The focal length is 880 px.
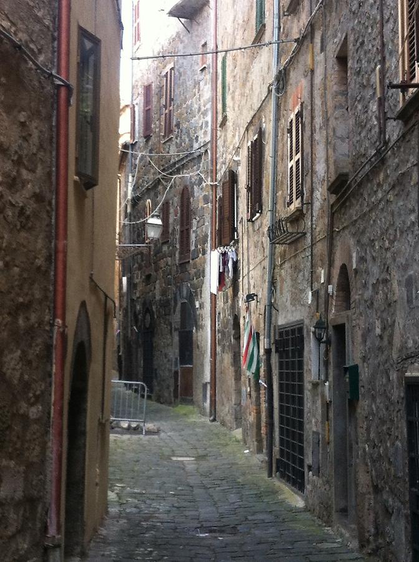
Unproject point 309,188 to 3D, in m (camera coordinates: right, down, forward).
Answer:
(1.16, -1.08, 10.21)

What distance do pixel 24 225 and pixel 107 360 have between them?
4643 mm

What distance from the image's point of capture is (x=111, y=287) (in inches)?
381

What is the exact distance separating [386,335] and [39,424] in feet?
9.82

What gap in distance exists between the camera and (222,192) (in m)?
18.2

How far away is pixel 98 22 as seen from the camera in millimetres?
7648

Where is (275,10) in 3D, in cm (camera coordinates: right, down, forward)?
(93, -380, 1234)

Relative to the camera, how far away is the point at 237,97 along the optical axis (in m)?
16.8

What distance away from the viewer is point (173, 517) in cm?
938

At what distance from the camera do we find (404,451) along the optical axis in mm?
6328

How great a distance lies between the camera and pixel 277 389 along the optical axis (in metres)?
12.3

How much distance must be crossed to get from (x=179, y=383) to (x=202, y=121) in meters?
6.45

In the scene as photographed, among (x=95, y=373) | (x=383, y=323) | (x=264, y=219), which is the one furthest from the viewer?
(x=264, y=219)

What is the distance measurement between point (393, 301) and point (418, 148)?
1.27 metres

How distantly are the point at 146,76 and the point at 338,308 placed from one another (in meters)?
19.2

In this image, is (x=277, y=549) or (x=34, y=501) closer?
(x=34, y=501)

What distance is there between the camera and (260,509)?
9898 mm

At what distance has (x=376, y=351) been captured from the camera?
7.20 m

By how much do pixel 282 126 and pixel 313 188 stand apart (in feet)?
7.91

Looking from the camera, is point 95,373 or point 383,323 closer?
point 383,323

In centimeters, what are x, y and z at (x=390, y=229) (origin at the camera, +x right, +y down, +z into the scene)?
(138, -39, 671)

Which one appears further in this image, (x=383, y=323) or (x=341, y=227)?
(x=341, y=227)

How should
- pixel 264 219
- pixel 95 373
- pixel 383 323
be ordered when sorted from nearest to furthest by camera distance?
pixel 383 323, pixel 95 373, pixel 264 219
